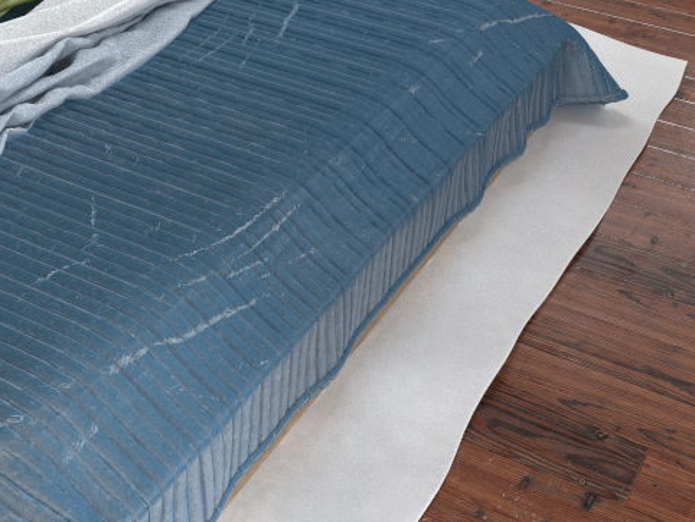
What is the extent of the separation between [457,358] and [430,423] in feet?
0.50

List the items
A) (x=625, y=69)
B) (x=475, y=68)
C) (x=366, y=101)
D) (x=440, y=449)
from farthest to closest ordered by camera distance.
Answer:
(x=625, y=69)
(x=475, y=68)
(x=366, y=101)
(x=440, y=449)

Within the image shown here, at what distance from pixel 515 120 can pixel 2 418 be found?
4.42ft

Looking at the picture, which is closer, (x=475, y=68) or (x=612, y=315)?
(x=612, y=315)

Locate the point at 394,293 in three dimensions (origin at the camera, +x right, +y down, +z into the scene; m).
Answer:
(0.08, 0.05, 2.21)

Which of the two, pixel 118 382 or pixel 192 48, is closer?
pixel 118 382

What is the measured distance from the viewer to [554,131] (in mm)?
2841

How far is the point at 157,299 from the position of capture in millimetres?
1795

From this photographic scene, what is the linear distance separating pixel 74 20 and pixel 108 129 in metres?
0.37

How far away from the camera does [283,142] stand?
2.16 m

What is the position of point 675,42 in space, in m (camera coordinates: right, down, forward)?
(0.87, -0.57, 3.32)

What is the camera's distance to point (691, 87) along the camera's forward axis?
122 inches

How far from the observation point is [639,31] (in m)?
3.37

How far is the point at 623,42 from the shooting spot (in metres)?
3.30

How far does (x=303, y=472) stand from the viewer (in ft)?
6.47

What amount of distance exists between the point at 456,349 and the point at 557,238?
1.37 feet

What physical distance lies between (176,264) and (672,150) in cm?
140

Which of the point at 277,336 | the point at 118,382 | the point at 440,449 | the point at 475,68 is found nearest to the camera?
the point at 118,382

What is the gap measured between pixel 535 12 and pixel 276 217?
1072 millimetres

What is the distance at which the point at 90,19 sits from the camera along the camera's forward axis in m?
2.31

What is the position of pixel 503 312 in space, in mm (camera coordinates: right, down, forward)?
(274, 85, 2296)

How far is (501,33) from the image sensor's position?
2668mm

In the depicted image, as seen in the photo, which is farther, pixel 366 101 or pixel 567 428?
pixel 366 101
